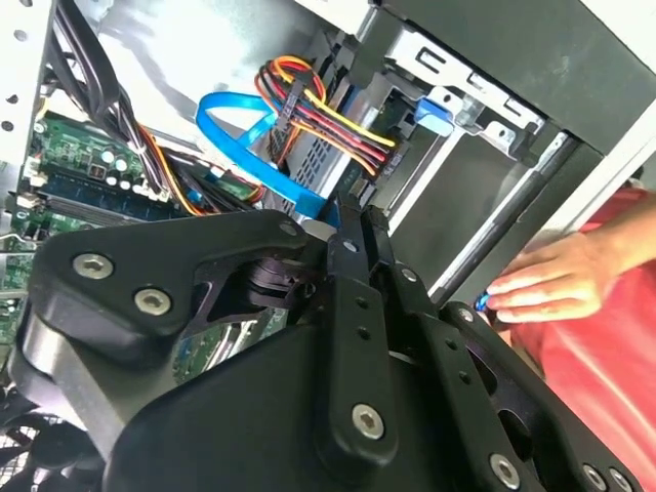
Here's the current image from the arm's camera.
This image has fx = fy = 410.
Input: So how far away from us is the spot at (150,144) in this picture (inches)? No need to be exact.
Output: The range from the camera to the spot at (150,144) is 9 in.
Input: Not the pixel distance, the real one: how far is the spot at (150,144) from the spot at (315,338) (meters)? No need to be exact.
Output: The estimated distance from the spot at (315,338) to the spot at (150,144) is 0.20 m.
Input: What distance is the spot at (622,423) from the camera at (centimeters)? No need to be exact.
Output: In this image, the depth of the spot at (622,423) is roughly 57 cm.
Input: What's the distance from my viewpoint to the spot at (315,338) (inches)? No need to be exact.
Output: From where the picture was taken, the spot at (315,338) is about 3 in away.
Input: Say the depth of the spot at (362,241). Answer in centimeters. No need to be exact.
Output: The spot at (362,241) has a depth from the camera of 13 cm.
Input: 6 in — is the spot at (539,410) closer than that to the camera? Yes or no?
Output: yes
